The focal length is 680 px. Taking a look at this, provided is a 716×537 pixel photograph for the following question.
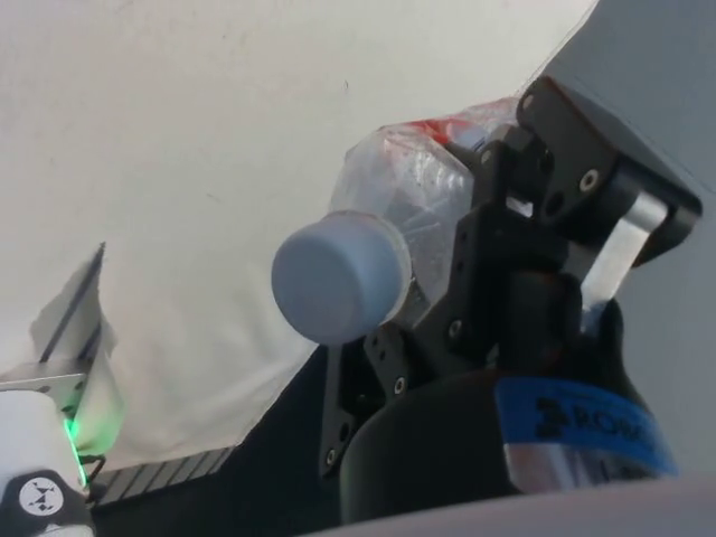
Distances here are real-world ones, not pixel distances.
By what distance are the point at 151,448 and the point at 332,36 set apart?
0.624 metres

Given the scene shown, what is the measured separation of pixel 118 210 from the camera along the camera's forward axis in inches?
22.81

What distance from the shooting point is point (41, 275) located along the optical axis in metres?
0.584

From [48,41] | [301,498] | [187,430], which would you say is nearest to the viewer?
[48,41]

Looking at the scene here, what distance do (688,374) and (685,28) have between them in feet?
1.797

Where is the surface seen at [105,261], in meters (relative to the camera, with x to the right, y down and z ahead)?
(-0.229, -0.017, 0.614)

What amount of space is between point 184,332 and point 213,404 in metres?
0.207

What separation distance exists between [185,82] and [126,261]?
0.626ft

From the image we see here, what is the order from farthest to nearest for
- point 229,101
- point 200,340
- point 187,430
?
point 187,430 > point 200,340 > point 229,101

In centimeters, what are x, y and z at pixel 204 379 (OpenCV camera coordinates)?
(-20.2, 12.8, 88.0)

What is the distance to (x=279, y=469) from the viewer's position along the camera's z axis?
1.220 meters

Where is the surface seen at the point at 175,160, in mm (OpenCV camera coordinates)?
(-156, -101, 576)

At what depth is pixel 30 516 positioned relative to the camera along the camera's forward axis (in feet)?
1.920

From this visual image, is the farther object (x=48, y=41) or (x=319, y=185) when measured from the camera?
(x=319, y=185)

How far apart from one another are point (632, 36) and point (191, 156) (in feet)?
2.711

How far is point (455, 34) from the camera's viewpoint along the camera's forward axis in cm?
66.7

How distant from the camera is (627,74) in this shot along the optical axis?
44.44 inches

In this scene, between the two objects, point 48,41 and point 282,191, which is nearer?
point 48,41

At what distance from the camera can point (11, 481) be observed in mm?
597

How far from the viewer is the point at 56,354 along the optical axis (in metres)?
0.674

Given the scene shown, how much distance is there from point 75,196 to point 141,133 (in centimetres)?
7.3

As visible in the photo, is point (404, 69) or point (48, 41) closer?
point (48, 41)

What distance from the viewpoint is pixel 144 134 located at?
53.7cm
